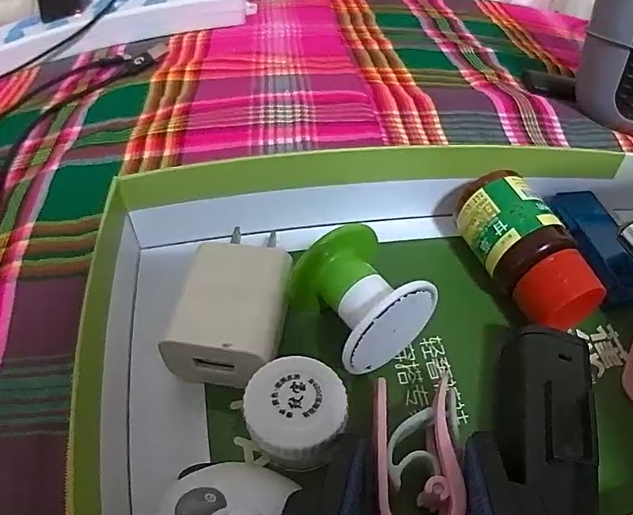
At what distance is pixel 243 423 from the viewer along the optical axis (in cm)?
13.2

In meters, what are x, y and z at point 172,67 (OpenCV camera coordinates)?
(-0.095, -0.121, 0.285)

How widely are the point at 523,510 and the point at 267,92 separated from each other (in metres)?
0.240

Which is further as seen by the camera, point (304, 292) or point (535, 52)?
point (535, 52)

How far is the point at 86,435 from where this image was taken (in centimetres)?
10.1

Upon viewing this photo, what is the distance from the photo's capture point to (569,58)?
0.336 metres

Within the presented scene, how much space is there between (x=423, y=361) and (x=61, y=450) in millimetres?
118

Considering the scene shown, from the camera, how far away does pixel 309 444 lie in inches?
4.32

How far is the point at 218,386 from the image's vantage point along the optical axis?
140 millimetres

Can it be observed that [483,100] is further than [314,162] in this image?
Yes

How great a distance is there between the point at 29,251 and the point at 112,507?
12.3 centimetres

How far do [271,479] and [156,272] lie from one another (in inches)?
3.65

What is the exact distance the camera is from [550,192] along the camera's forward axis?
0.185 meters

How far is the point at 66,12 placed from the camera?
0.318 metres

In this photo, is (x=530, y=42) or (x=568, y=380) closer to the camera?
(x=568, y=380)

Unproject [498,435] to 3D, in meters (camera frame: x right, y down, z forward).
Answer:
(0.049, 0.049, 0.120)

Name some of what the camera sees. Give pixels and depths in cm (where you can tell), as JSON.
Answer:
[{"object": "round white gadget", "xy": [211, 513], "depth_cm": 9.5}, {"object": "pink clip", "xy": [415, 473]}, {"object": "white cap", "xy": [295, 410], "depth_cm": 11.6}]

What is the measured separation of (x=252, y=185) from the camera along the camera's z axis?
166 millimetres
